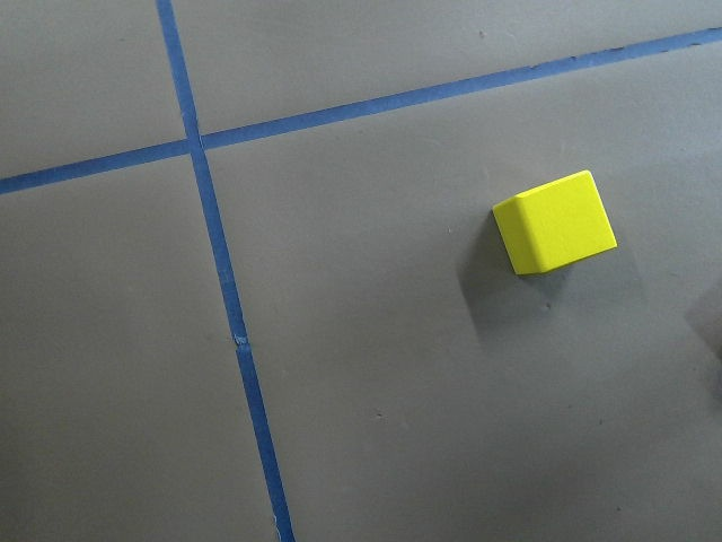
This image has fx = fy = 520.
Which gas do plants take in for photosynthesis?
Carbon dioxide
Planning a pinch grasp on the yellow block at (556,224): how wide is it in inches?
2.5 inches
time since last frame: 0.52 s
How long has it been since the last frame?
0.52 s
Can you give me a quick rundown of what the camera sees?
A bright yellow block sits on a plain gray surface, casting soft shadows. Strips of blue tape cross toward the upper left and divide the surface into sections. Part of something dark or its shadow just enters at the right edge.
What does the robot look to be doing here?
It may be about to pick up a block, though a single frame doesn't confirm it.
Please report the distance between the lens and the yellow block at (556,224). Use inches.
12.1 inches
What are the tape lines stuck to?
The tape lines are on the flat gray surface.
